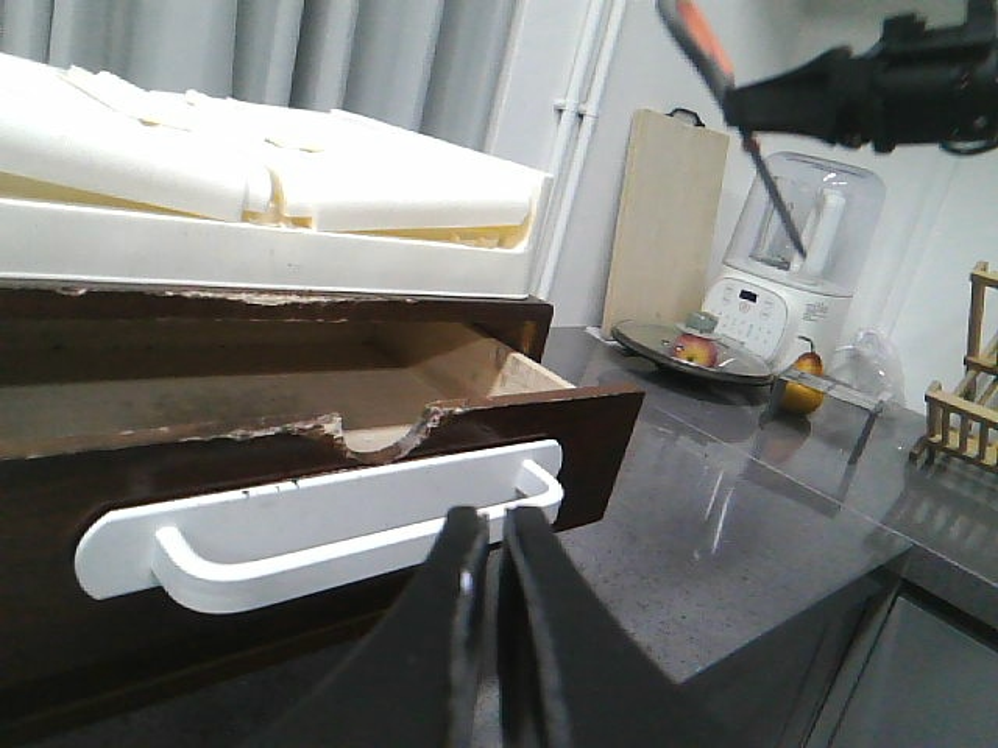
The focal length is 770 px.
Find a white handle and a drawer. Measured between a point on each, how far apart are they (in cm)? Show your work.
White handle: at (158, 536), depth ≈ 23.8 cm
Drawer: at (147, 401), depth ≈ 40.3 cm
Offset in the image plane ≈ 8.4 cm
Depth offset = 40.3 − 23.8 = 16.5 cm
Distance = √(offset in the image plane² + depth offset²) = √(8.4² + 16.5²) = 18.5 cm
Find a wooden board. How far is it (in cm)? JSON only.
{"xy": [674, 175], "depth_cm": 135.7}
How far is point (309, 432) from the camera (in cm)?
27.3
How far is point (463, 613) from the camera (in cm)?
8.2
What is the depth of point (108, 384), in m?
0.406
